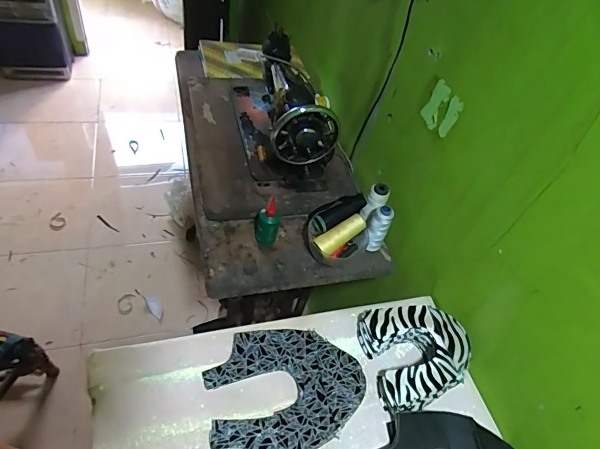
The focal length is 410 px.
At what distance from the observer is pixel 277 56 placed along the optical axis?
0.941 metres

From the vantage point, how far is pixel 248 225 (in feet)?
2.834

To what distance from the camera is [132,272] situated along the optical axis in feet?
5.133

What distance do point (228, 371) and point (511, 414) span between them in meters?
0.445

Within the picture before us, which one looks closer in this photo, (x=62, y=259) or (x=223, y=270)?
(x=223, y=270)

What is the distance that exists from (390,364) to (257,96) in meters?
0.769

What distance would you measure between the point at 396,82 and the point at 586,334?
0.565 m

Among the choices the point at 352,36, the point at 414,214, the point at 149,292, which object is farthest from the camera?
the point at 149,292

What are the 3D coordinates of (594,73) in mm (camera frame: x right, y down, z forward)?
(334, -172, 463)

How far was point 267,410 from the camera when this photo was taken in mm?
622

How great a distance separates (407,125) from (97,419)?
749mm

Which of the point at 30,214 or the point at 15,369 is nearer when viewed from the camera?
the point at 15,369

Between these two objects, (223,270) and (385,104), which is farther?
(385,104)

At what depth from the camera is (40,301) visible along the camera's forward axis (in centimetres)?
141.9

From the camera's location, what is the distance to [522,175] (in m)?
0.580

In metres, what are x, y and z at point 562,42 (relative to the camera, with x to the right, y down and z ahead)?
(0.321, -0.222, 0.499)

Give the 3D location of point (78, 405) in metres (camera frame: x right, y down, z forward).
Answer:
(-0.695, 0.570, 1.284)

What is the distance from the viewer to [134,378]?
0.618 metres

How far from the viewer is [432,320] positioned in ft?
2.277

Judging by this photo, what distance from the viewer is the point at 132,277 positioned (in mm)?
1554

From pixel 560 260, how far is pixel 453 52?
0.387 m

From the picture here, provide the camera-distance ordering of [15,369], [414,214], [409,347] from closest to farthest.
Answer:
[409,347], [414,214], [15,369]

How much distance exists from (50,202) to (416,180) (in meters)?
1.518
